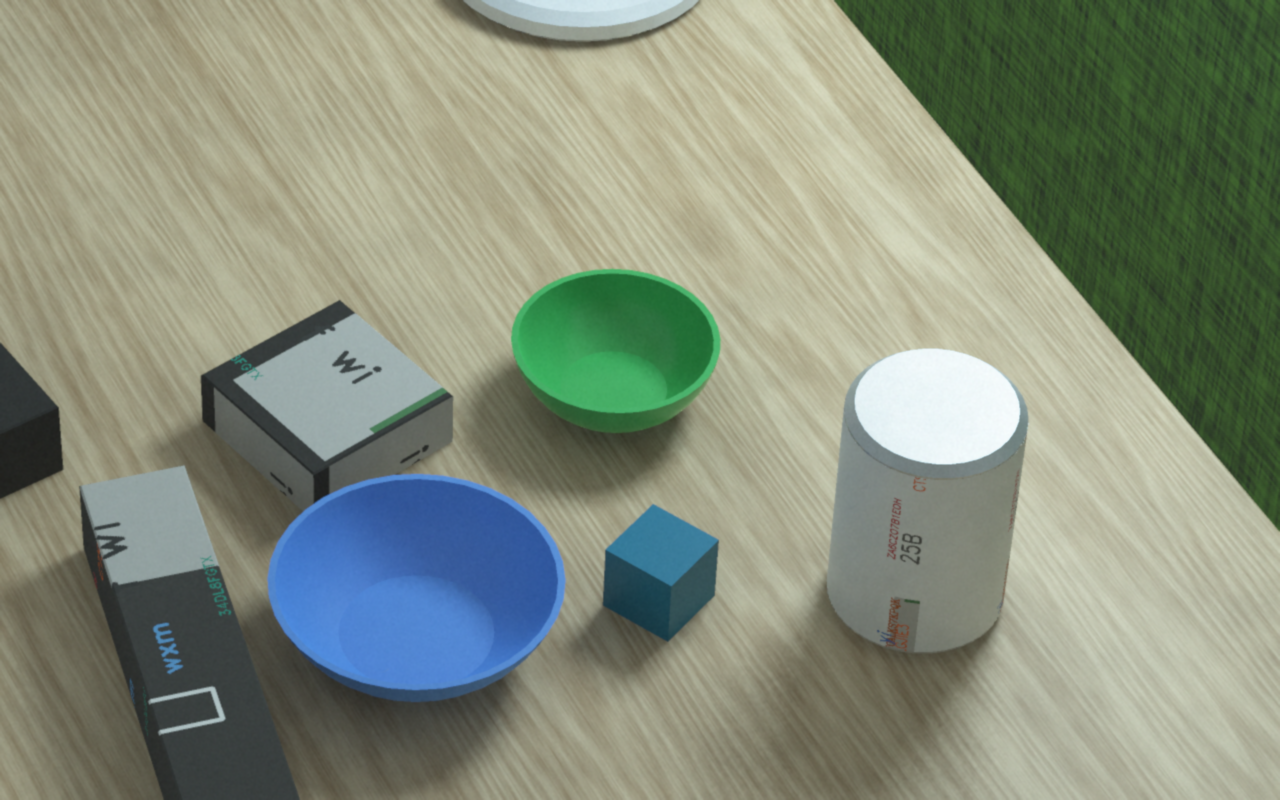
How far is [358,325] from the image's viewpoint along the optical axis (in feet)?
6.267

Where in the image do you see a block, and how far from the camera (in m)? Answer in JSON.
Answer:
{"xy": [660, 572], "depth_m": 1.805}

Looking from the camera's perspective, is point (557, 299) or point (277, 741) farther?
point (557, 299)

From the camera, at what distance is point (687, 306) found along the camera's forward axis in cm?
192.7

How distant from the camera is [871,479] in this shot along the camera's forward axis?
176.3 cm

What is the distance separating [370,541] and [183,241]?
219mm

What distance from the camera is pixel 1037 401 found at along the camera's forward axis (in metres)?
1.934

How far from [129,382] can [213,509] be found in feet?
0.283

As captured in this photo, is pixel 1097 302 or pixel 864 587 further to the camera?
pixel 1097 302

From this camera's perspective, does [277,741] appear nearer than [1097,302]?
Yes

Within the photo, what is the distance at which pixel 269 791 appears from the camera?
1.707 m

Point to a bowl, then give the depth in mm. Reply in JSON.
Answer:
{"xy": [615, 348], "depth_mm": 1941}

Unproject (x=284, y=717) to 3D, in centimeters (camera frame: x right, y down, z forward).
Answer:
(-14.3, 12.8, 178.5)

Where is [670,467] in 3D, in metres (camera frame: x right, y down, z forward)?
(0.013, 0.029, 1.896)

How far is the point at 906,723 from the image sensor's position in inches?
70.71

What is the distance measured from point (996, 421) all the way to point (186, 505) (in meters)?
0.333

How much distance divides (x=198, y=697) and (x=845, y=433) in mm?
277

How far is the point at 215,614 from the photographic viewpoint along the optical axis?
69.78 inches

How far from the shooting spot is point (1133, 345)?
7.653ft
